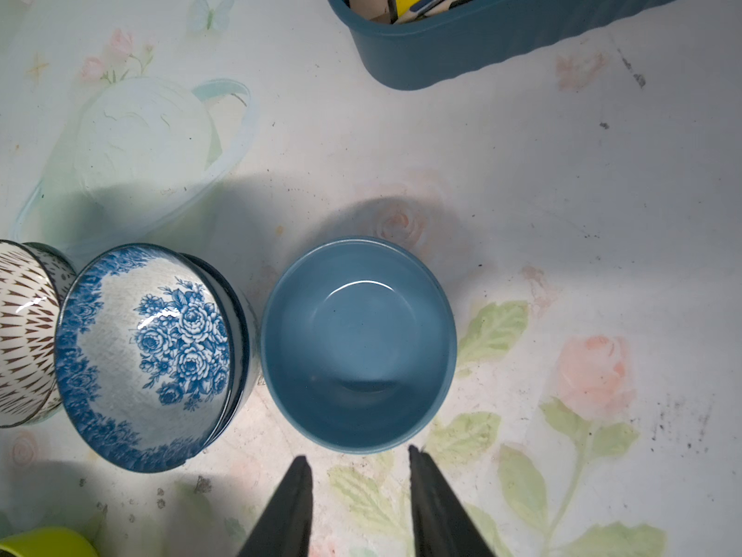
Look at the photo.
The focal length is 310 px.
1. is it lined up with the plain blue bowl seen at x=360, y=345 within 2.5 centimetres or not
no
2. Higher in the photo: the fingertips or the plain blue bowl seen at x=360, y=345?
the plain blue bowl seen at x=360, y=345
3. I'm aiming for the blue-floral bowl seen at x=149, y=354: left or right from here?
left
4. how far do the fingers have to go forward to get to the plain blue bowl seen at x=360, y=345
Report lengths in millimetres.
about 113 millimetres
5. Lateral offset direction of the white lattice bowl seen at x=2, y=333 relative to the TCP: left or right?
left
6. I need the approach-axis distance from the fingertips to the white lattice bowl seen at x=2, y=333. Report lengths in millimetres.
about 131 millimetres
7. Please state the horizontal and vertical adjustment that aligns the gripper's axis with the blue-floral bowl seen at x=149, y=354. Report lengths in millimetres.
140 millimetres to the left, 48 millimetres down
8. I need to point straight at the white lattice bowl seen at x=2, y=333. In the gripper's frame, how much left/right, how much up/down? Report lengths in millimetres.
265 millimetres to the left, 46 millimetres down
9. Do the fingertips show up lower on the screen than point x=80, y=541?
no
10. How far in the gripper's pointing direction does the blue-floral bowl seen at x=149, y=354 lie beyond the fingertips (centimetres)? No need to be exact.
about 11 centimetres
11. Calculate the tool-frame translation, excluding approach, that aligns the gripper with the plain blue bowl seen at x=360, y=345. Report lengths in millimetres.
5 millimetres to the right, 43 millimetres down
